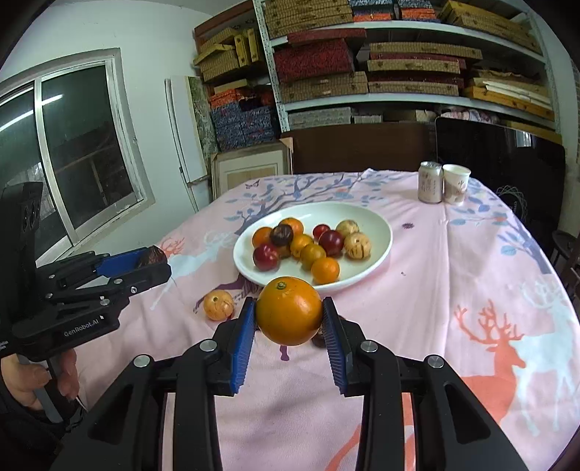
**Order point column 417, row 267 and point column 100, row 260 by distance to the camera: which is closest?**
point column 100, row 260

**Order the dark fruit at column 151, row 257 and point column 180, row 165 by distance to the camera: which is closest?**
the dark fruit at column 151, row 257

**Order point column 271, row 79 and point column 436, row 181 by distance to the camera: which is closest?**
point column 436, row 181

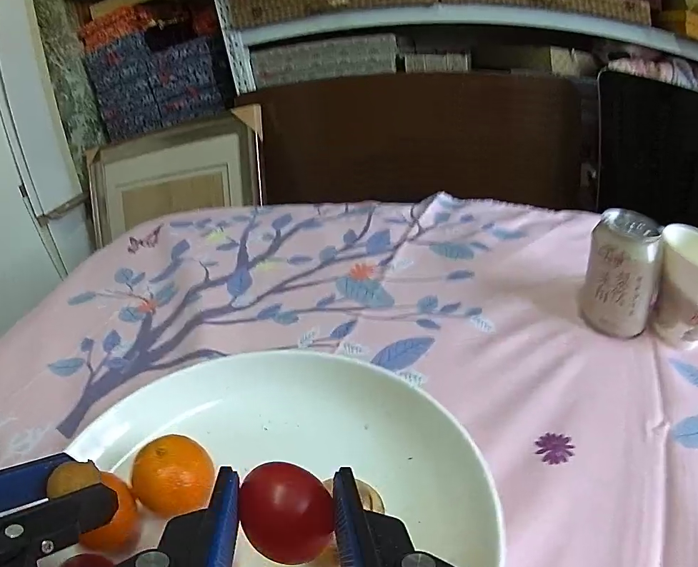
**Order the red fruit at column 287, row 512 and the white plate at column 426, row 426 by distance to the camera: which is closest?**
the red fruit

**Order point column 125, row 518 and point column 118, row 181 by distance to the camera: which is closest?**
point column 125, row 518

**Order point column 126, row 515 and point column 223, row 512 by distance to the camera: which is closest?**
point column 223, row 512

